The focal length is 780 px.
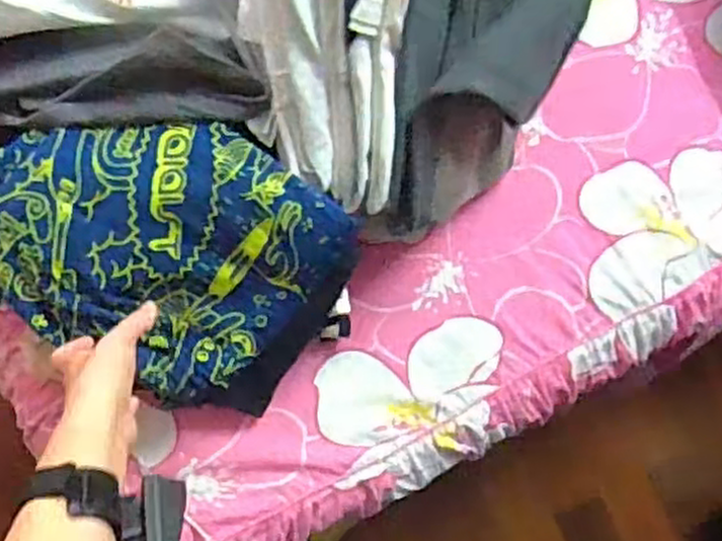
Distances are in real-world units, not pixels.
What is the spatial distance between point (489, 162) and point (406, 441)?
0.283 m

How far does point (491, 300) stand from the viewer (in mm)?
792

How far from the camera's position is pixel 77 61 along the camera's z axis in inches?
23.75

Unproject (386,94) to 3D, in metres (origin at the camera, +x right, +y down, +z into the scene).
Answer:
(0.018, -0.135, 0.610)

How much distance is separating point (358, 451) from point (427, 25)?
40.0 cm

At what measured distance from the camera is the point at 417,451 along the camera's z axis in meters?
0.783

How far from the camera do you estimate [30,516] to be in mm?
430

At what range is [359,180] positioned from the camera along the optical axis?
63.7 centimetres

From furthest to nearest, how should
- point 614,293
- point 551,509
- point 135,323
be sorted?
point 551,509, point 614,293, point 135,323

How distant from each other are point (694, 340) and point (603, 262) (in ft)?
0.491

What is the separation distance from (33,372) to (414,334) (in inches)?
14.48

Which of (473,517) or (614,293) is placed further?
(473,517)

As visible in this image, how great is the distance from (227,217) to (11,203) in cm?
16.8

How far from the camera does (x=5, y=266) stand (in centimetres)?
61.2

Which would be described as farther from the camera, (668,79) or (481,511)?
(481,511)

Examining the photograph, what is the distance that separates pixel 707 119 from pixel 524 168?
202 millimetres

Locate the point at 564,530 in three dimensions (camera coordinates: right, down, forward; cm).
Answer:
(34.7, 44.7, 135.4)

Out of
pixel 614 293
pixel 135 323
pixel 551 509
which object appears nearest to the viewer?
pixel 135 323

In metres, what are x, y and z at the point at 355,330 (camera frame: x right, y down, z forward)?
(-0.006, 0.060, 0.774)

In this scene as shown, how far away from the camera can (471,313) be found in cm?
79.2

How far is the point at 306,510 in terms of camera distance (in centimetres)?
75.3

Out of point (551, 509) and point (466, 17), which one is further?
point (551, 509)

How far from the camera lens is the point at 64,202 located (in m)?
0.607
